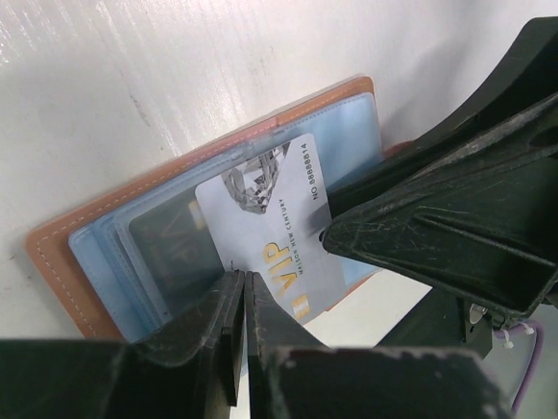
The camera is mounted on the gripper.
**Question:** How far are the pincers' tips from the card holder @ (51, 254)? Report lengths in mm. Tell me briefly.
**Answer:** From the fingertips, the distance to the card holder @ (51, 254) comes to 68 millimeters.

